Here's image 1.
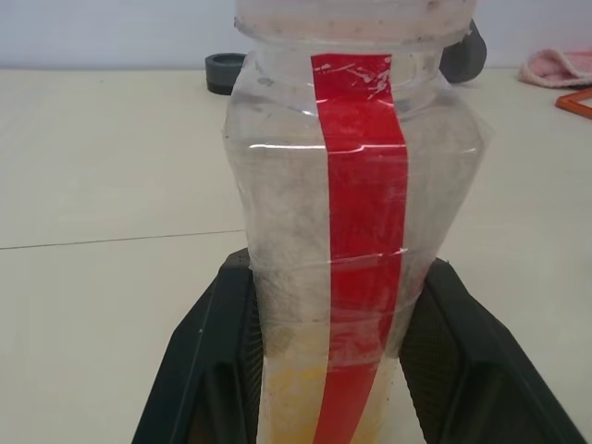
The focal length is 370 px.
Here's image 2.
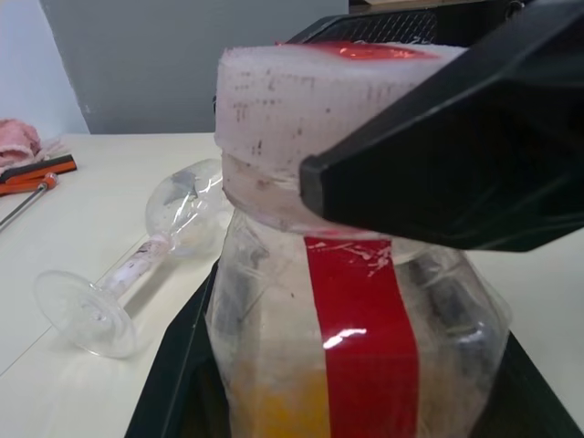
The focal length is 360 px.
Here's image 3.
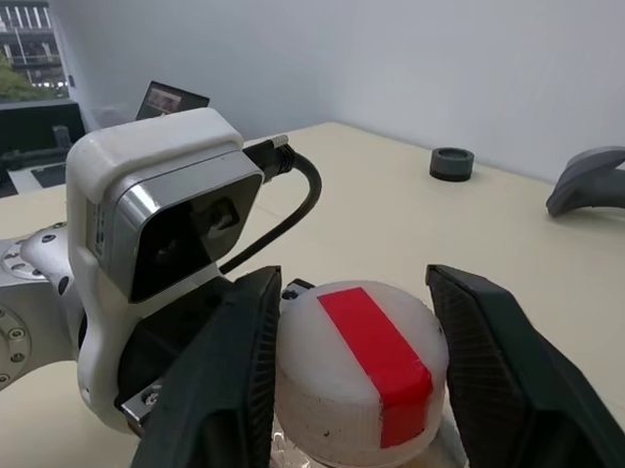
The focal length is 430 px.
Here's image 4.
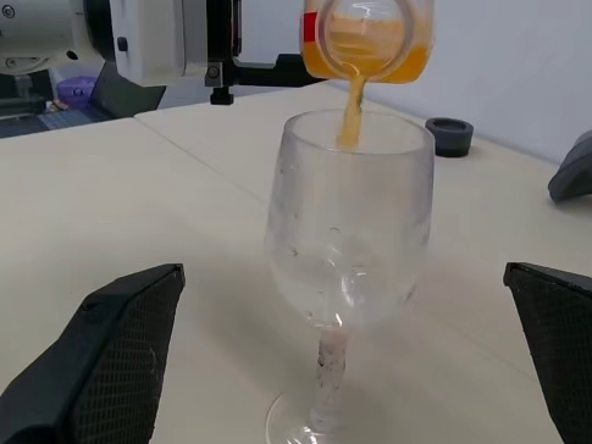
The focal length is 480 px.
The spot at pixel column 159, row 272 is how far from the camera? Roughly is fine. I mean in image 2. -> 30 centimeters.
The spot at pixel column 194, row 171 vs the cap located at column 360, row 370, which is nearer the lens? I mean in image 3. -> The cap located at column 360, row 370.
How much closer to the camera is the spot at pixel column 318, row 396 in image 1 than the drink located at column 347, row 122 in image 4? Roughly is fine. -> 12 centimeters.
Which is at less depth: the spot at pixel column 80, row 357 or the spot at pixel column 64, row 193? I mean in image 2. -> The spot at pixel column 80, row 357.
